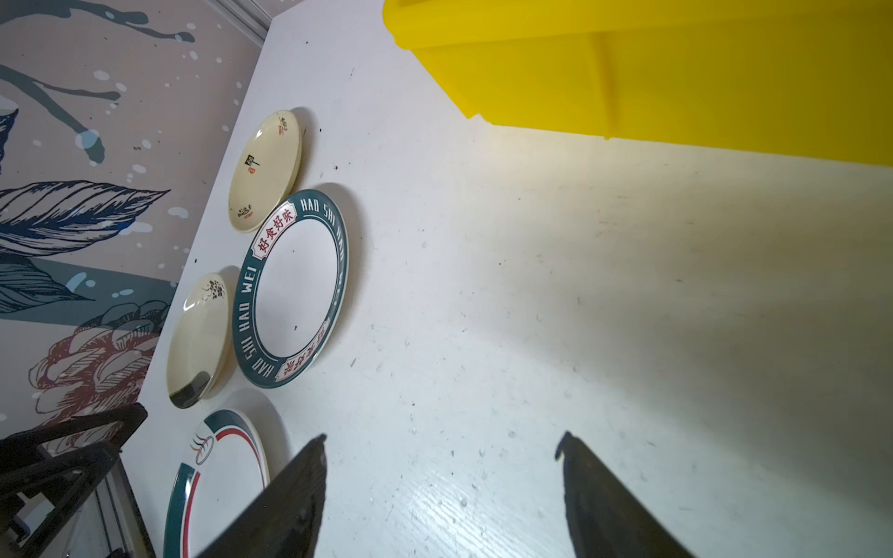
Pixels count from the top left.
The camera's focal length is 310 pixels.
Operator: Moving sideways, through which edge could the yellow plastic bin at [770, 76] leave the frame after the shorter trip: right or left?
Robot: Right
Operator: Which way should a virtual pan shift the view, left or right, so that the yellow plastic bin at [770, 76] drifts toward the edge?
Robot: Left
